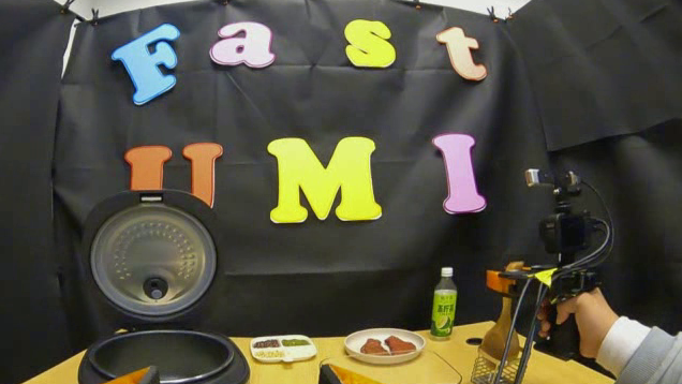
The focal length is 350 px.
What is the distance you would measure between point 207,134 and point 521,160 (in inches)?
43.44

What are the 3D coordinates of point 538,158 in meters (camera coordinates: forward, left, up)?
(1.146, -0.772, 0.163)

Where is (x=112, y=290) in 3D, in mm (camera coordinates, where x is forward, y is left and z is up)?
(411, 341, -167)

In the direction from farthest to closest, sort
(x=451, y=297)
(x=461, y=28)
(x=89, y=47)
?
(x=461, y=28)
(x=89, y=47)
(x=451, y=297)

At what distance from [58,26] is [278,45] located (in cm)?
84.9

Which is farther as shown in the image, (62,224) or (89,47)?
(89,47)

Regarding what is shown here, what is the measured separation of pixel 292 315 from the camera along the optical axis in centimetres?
96.4

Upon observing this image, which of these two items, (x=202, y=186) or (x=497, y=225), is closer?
(x=202, y=186)

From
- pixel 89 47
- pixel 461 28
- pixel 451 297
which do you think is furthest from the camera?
pixel 461 28

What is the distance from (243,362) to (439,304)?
58.4cm

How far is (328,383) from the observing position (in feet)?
0.41

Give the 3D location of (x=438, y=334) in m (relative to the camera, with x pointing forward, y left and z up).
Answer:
(0.797, -0.274, -0.402)

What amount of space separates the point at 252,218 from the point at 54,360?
86.2 centimetres

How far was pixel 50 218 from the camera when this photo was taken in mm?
779

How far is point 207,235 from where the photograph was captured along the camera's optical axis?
0.47 metres

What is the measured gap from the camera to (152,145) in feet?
3.14

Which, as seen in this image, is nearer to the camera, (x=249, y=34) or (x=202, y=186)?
(x=202, y=186)

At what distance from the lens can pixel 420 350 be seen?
2.293ft

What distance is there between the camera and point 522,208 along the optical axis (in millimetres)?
1113

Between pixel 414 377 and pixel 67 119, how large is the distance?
1.31m

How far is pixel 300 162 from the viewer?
105.5cm

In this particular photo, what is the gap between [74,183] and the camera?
0.84 meters

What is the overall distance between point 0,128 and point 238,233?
844 mm
